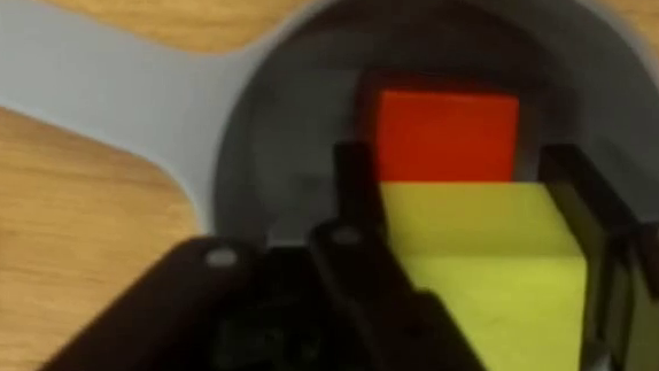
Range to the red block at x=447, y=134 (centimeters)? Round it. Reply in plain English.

I'd say 17 cm.

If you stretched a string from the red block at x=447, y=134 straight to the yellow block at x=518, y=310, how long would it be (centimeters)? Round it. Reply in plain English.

Looks like 4 cm.

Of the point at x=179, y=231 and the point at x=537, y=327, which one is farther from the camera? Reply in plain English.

The point at x=179, y=231 is further away.

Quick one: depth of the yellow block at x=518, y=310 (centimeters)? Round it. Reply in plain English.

Estimated at 14 cm.

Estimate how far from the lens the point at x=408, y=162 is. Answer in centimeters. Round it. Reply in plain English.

It's 17 cm away.

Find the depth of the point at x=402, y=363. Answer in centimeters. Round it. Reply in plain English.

Looks like 9 cm.

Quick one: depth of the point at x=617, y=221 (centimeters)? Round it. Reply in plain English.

Close to 14 cm.

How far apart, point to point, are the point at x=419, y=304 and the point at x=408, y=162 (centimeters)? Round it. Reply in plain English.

Straight line: 7 cm.

